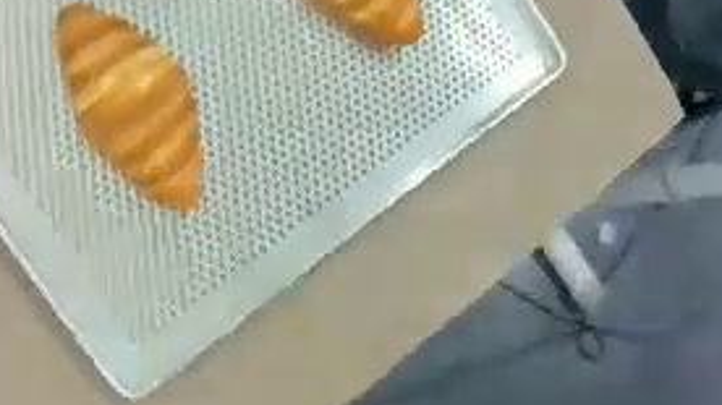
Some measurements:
Jaw opening for the croissant near (129, 90)?
about 7.2 cm

Work out how long the croissant near (129, 90) is.
about 11.8 cm

Tell me the distance from the camera to the croissant near (129, 90).
about 54.6 cm

